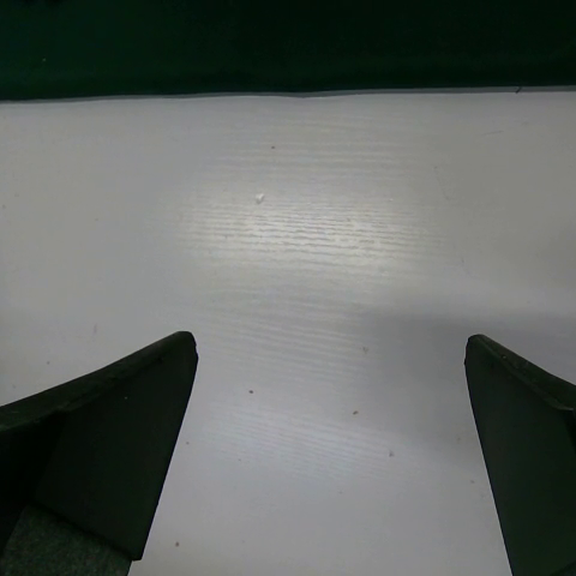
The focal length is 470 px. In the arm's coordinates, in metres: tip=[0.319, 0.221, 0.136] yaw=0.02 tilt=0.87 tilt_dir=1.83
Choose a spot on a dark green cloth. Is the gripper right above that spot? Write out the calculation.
Dark green cloth: pixel (17, 48)
Where the gripper would land: (396, 311)
Offset right in the picture ≈ -0.246 m
Offset up in the picture ≈ 0.168 m
Picture right, in the arm's axes = (cos(yaw), sin(yaw)) = (cos(0.02), sin(0.02)) = (1.000, 0.020)
Picture up, in the arm's axes = (-sin(yaw), cos(yaw)) = (-0.020, 1.000)
Move = offset right × picture right + offset up × picture up = -0.246 × (1.000, 0.020) + 0.168 × (-0.020, 1.000) = (-0.249, 0.163) m
New position = tip + move = (0.319, 0.221) + (-0.249, 0.163) = (0.070, 0.384) m
Distance to move = √((-0.249)² + 0.163²) = 0.298 m
Lined up (within 0.02 m)? 0.298 ≥ 0.02, so no
